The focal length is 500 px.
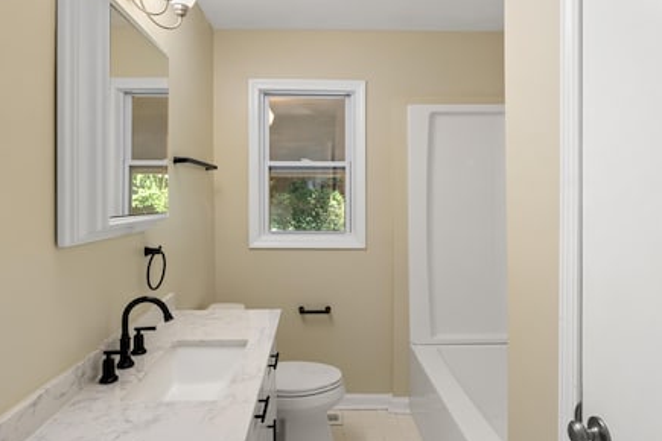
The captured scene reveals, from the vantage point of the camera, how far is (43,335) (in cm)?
120

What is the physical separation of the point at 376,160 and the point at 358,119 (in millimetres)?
283

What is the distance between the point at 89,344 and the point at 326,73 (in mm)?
2174

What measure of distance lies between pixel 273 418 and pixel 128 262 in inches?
33.1

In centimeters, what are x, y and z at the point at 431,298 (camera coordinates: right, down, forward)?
(63, 49, 316)

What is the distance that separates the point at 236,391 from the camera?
4.32 ft

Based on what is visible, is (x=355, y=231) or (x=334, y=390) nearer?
(x=334, y=390)

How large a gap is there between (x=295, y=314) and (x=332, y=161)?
1.00m

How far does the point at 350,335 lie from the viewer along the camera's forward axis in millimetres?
3167

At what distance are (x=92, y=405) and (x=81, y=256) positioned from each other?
39 cm

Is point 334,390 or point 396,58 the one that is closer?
point 334,390

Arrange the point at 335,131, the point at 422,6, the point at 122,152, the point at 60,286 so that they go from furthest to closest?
the point at 335,131
the point at 422,6
the point at 122,152
the point at 60,286

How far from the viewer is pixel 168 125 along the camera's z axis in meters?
2.08

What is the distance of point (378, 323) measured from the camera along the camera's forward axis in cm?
318

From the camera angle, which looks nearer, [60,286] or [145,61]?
[60,286]

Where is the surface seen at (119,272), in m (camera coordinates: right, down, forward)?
(-0.70, 0.17, 1.66)

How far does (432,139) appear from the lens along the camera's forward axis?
3.13 m

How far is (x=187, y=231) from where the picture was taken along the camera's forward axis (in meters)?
2.49

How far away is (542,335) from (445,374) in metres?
1.63

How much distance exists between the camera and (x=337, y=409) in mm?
3168

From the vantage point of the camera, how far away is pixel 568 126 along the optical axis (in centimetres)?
101

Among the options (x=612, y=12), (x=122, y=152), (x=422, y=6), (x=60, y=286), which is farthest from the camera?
(x=422, y=6)

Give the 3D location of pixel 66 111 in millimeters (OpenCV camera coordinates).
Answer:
(-664, -274, 1222)
